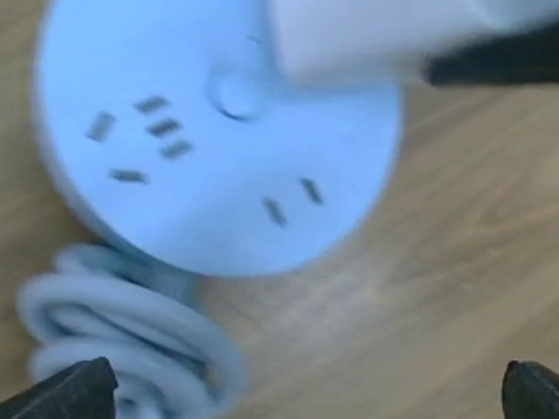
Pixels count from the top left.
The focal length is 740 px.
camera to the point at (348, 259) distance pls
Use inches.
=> about 9.7 in
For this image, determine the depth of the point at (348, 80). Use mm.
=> about 172 mm
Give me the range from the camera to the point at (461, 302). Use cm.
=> about 26.4 cm
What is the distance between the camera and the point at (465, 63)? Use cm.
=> about 14.8 cm
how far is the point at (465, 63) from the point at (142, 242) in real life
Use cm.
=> about 9.2 cm
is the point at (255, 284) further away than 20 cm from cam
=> yes
